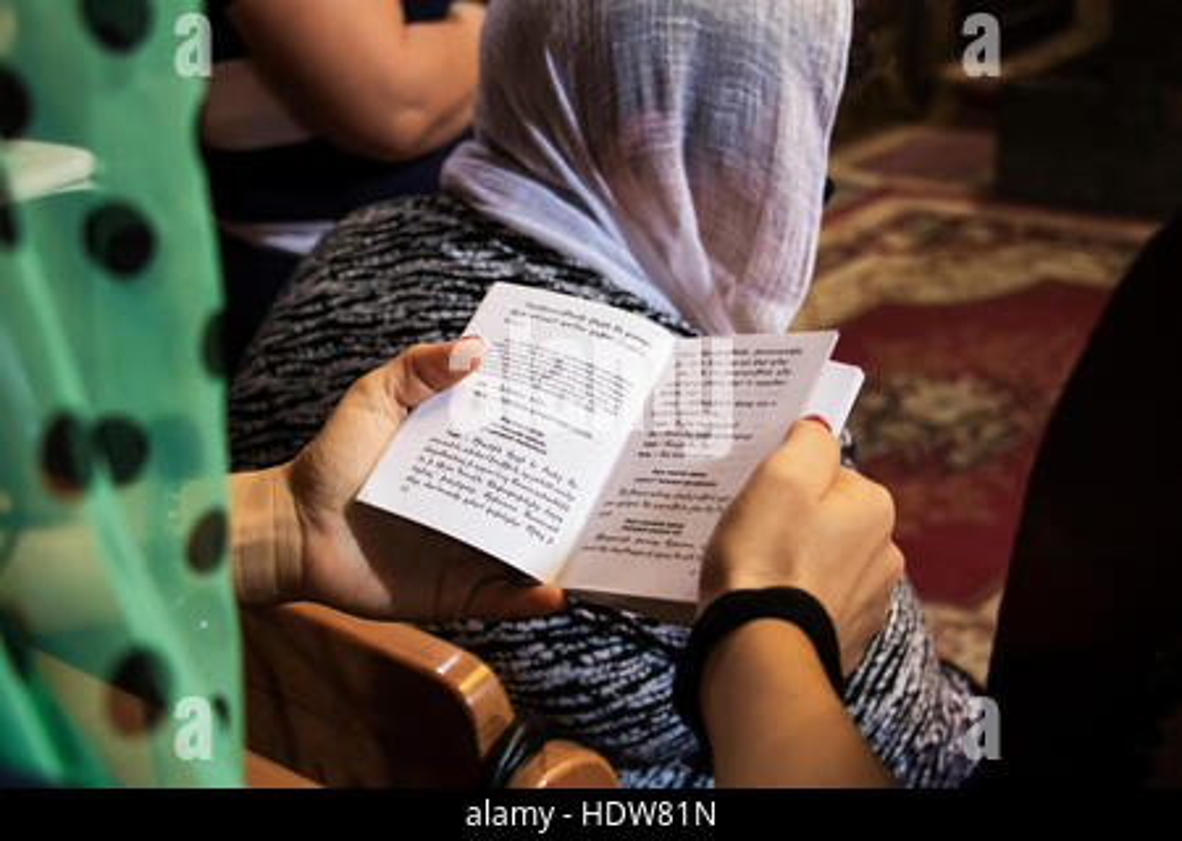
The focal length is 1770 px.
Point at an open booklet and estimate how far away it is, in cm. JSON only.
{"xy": [602, 442], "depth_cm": 69.6}
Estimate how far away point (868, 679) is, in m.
0.814
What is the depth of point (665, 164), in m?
0.830
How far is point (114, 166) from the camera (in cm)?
48.4
